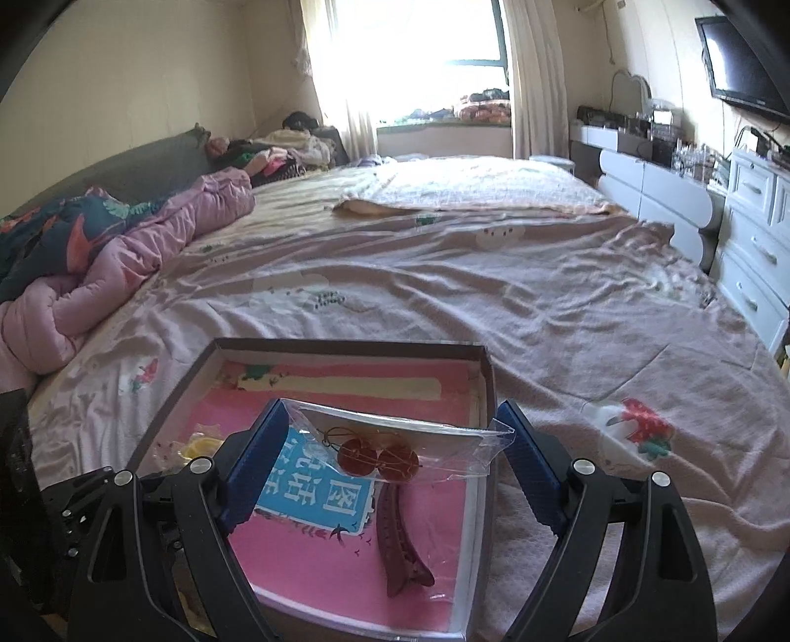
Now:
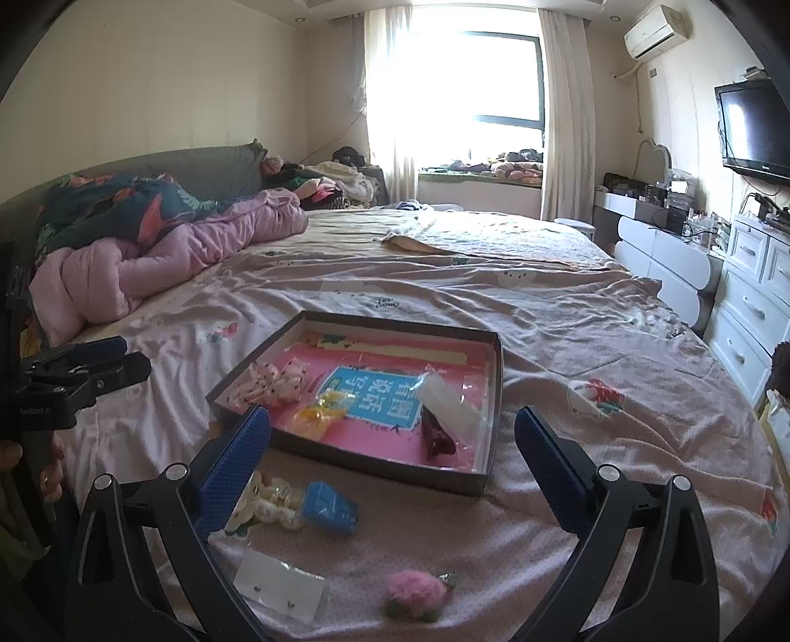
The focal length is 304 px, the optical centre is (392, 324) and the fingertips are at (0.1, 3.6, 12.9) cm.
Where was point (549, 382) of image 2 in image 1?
[571, 430]
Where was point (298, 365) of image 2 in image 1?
[212, 422]
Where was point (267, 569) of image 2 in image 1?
out of view
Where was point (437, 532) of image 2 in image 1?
out of view
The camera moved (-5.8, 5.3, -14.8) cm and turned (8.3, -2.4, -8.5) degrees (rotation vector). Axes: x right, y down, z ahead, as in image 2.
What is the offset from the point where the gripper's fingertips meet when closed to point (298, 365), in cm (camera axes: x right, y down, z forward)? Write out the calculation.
Match in image 1: (212, 422)
Lens distortion: too large to triangulate
Depth by eye ≈ 36.0 cm
Right of the camera ≈ -11.5 cm
Down from the camera ≈ 5.0 cm
Offset = (right, down, depth) − fingertips = (-11.5, 5.0, 36.0) − (0.1, 3.6, 12.9) = (-11.6, 1.4, 23.1) cm
Between the fingers? no
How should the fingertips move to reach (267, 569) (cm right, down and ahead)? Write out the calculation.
Match in image 1: out of view, so can't triangulate
Depth by eye ≈ 15.0 cm
Right of the camera ≈ -8.9 cm
Down from the camera ≈ 17.6 cm
Offset = (right, down, depth) − fingertips = (-8.9, 17.6, 15.0) − (0.1, 3.6, 12.9) = (-9.0, 14.0, 2.1) cm
Between the fingers? no
